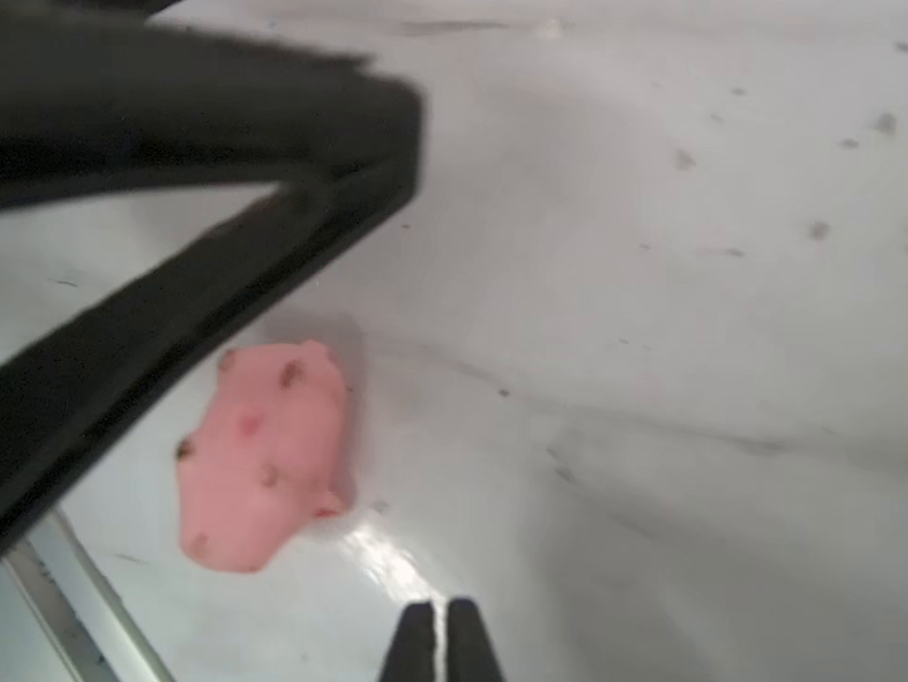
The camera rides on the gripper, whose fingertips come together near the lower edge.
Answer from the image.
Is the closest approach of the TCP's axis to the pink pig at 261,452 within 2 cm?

no

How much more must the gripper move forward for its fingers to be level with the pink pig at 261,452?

Estimated 37 mm.

